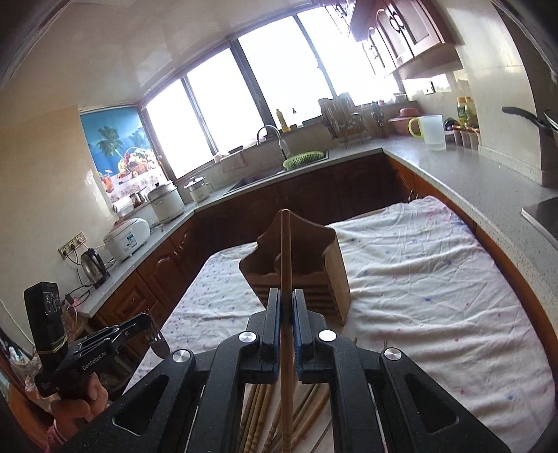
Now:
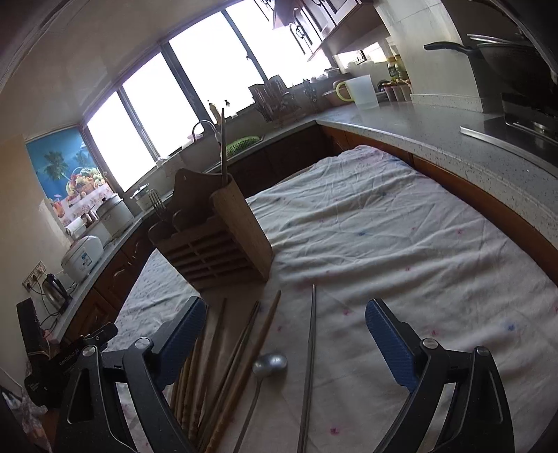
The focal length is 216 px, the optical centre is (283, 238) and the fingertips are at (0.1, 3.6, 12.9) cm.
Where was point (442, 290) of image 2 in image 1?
[475, 361]
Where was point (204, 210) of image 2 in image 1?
[308, 260]
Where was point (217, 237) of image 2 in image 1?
[316, 287]
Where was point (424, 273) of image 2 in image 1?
[467, 345]
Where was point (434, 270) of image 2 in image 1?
[474, 344]
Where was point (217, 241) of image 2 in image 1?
[314, 290]
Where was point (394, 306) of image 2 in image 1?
[441, 368]
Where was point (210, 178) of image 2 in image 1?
[314, 229]
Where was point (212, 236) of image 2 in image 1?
[312, 286]
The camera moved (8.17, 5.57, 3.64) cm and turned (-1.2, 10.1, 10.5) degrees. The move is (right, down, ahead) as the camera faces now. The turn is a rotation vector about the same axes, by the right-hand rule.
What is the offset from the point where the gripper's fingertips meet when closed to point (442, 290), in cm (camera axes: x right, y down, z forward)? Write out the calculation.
In image 1: (475, 361)
Lens distortion: too large to triangulate
Depth by eye ~ 15.1 cm
Right of the camera ~ 14.3 cm
Down from the camera ~ 4.6 cm
From the fingertips = (right, down, depth) - fingertips = (14.3, 4.6, 15.1) - (0.1, 3.6, 12.9) = (14.2, 1.0, 2.2) cm
Would closing now pinch that exact spot? no
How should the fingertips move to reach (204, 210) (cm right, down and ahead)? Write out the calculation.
In image 1: (308, 260)
Lens distortion: small
With the camera's turn undone = (308, 260) rotated by (1.2, -10.1, -10.5) degrees = (273, 254)
Disparity in x = 273 - 204 = 69 px
Pixels from centre = 273 - 283 = -10 px
Depth = (focal length * move right - pixels from centre * move ahead) / disparity = (216 * 8.17 - (-10) * 3.64) / 69 = (1764.72 - (-36.4)) / 69 = 1801.12 / 69 = 26.1 cm
Right of the camera ~ -10.2 cm
Down from the camera ~ -3.6 cm
From the fingertips = (right, down, depth) - fingertips = (-10.2, -3.6, 26.1) - (0.1, 3.6, 12.9) = (-10.3, -7.2, 13.2) cm
Would closing now pinch that exact spot? no
